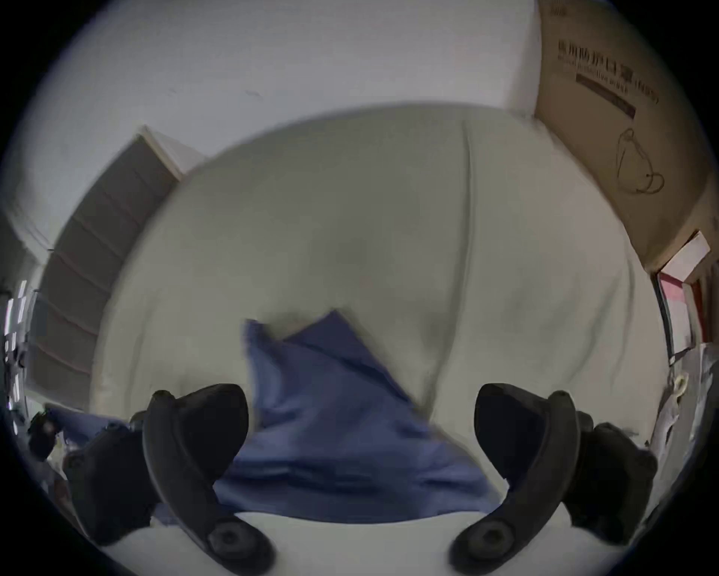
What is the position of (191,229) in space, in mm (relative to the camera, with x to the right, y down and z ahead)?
(-323, -113, 315)

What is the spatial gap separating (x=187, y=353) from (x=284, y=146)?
0.416 m

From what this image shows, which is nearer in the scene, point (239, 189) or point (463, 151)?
point (463, 151)

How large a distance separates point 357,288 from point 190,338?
8.70 inches

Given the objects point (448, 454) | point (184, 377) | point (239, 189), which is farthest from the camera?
point (239, 189)

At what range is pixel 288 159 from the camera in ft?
1.076

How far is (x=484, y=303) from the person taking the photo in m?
0.161

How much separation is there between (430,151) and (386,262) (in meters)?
0.204

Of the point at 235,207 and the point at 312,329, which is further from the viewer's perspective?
the point at 235,207

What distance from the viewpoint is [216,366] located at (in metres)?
0.186

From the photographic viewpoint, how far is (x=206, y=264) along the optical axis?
25.6 centimetres

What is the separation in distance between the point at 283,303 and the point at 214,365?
10.8 cm

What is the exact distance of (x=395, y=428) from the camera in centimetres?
13.6

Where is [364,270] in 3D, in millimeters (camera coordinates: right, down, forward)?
(5, -17, 197)

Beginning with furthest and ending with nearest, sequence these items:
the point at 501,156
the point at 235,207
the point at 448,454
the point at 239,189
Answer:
1. the point at 239,189
2. the point at 235,207
3. the point at 501,156
4. the point at 448,454

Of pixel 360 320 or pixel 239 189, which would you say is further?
pixel 239 189

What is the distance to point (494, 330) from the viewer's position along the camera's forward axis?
150 millimetres

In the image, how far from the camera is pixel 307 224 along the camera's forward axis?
23.8cm

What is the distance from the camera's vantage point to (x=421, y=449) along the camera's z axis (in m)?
0.125

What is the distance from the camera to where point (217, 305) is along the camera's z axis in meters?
0.219

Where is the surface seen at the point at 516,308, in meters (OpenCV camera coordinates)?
(0.138, 0.017, 0.153)

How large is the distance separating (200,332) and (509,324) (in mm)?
326

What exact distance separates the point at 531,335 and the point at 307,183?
32.4cm
